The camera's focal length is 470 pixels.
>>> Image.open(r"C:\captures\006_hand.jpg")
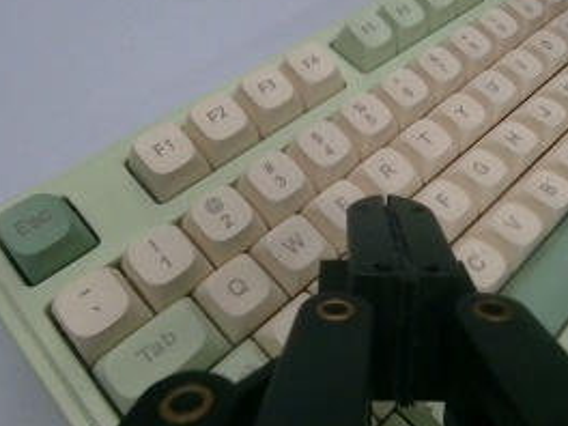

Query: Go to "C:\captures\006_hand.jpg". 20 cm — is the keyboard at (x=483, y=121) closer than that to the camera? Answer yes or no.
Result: yes
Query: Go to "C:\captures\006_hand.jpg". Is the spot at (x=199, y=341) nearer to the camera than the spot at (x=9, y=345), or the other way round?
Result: the spot at (x=199, y=341)
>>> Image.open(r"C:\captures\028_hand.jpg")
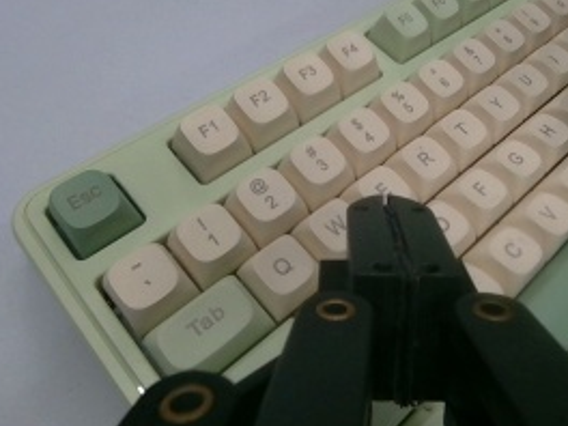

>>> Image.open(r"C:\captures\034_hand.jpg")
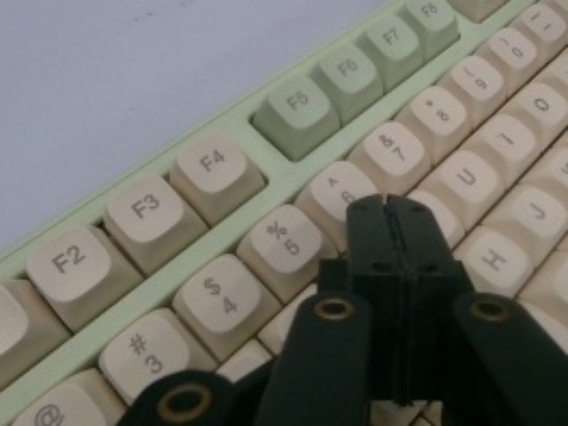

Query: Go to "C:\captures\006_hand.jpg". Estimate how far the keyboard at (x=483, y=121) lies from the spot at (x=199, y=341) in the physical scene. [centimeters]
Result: 11.3 cm
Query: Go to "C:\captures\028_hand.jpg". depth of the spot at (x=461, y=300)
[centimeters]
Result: 6.7 cm
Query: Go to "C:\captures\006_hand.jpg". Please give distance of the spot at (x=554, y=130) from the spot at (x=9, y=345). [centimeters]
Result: 18.6 cm
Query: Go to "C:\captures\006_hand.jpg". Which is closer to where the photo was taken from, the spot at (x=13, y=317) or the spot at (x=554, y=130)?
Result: the spot at (x=13, y=317)
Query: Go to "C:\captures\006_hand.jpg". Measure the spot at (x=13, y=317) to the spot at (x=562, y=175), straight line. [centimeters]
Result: 16.0 cm
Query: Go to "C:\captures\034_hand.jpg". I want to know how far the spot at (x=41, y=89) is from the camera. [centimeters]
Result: 18.4 cm
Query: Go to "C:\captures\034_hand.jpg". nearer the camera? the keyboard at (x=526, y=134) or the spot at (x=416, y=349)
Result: the spot at (x=416, y=349)
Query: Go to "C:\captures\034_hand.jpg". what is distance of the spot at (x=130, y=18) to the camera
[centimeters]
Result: 20.4 cm
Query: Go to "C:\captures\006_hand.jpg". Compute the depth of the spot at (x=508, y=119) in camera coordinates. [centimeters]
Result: 15.7 cm
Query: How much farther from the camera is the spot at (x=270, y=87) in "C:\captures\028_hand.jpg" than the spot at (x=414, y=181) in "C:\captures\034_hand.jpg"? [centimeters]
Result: 2.5 cm
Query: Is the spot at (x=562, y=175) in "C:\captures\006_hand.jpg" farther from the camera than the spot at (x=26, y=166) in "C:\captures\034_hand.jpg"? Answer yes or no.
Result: no
